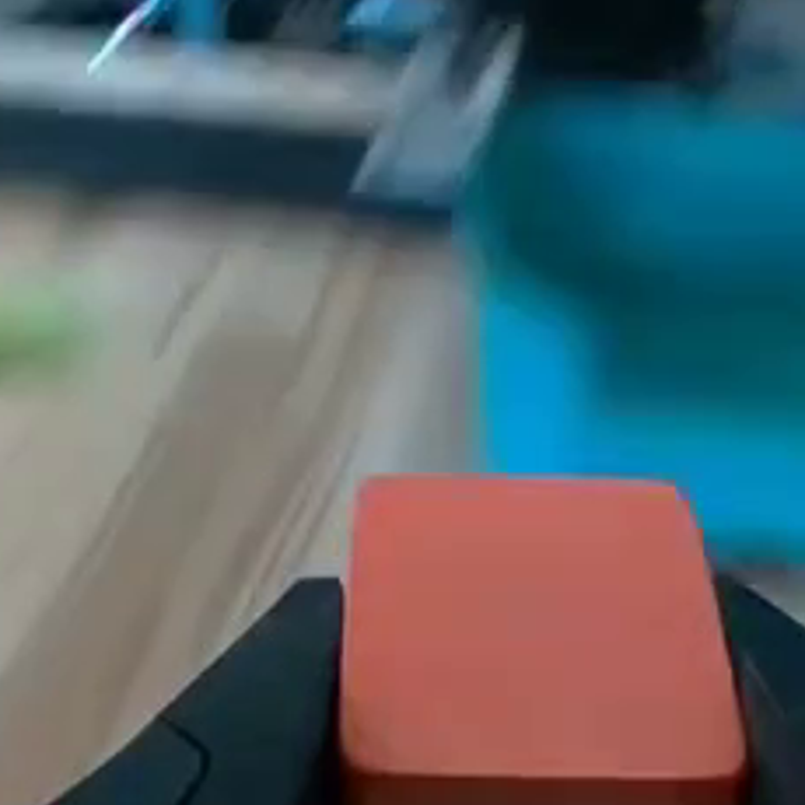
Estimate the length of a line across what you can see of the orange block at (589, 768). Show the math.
Real size ≈ 2.8 cm
Endpoints: (348, 768), (743, 768)
Apparent size = 743 − 348 = 395 px
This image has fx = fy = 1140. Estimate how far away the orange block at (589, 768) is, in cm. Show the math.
Depth = focal length × real size / apparent size = 1140 × 2.8 / 395 = 8.1 cm
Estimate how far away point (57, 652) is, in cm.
28.3
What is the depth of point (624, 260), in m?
0.407
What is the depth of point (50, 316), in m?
0.400
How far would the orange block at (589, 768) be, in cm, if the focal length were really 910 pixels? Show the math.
Depth = focal length × real size / apparent size = 910 × 2.8 / 395 = 6.5 cm
